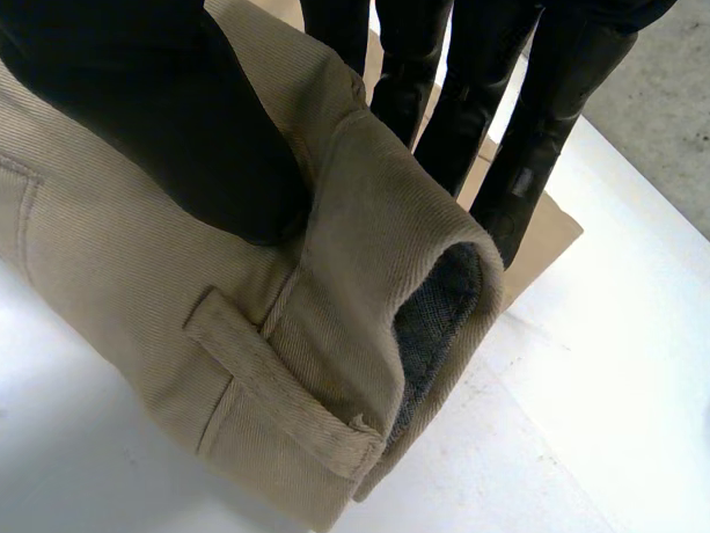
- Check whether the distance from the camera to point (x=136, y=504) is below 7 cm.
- No.
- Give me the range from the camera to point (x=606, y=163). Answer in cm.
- Maybe 56.7 cm.
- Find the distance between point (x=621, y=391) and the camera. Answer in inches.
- The depth is 10.8 in.
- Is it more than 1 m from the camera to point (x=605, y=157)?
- No.
